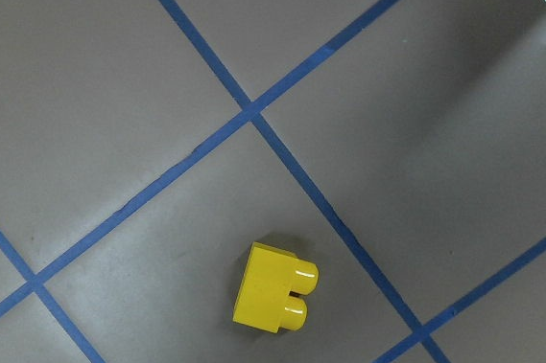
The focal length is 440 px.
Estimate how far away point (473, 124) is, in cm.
36.3
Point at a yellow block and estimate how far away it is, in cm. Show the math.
Position in the image: (265, 306)
Edges: (265, 329), (288, 252)
Size in the image = sqrt((288 - 265)^2 + (329 - 252)^2) = 80 px
True size ≈ 6.5 cm
Depth = focal length * true size / size in the image = 440 * 6.5 / 80 = 35.8 cm
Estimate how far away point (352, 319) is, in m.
0.384
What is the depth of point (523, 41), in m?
0.355
